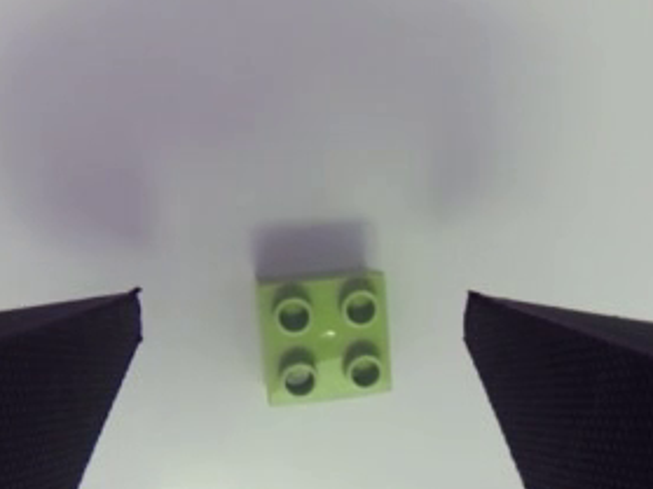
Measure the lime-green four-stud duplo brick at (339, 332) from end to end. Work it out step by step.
Actual size ≈ 3.1 cm
Edges: (263, 341), (386, 327)
Size in pixels = √((386 - 263)² + (341 - 327)²) = 124 px
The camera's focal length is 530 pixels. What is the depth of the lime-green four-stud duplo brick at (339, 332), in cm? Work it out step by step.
Distance = focal length · actual size / size in pixels = 530 · 3.1 / 124 = 13.2 cm
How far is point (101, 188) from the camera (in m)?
0.141
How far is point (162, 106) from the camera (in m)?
0.146
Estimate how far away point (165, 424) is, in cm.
13.7
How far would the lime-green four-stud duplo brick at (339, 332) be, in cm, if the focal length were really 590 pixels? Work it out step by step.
Distance = focal length · actual size / size in pixels = 590 · 3.1 / 124 = 14.8 cm
